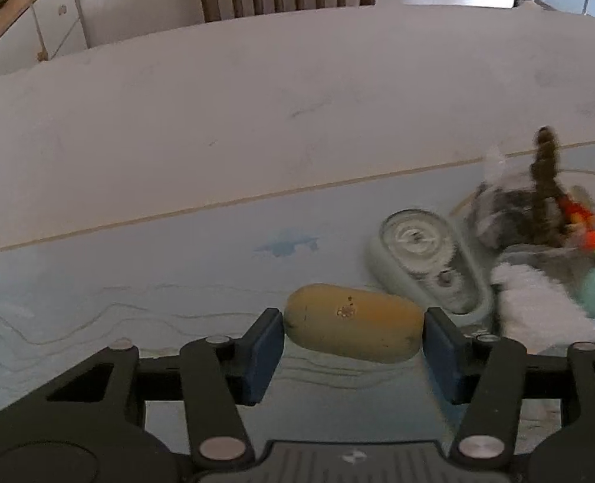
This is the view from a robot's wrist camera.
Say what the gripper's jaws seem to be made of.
Dark plastic or rubber
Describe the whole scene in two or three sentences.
A dark two-jawed gripper holds a tan, rounded object above a pale surface with a bluish section and faint wavy lines. To the right are a grey oval object with round details and a cluster of blurry items, including something white and fluffy-looking. White panels are partly visible in the background.
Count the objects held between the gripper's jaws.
One
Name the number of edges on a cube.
Twelve
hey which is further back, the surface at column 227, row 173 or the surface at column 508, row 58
The surface at column 508, row 58
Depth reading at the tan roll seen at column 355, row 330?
0.15 m
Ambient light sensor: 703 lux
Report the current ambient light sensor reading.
The ambient light sensor reads 703 lux.
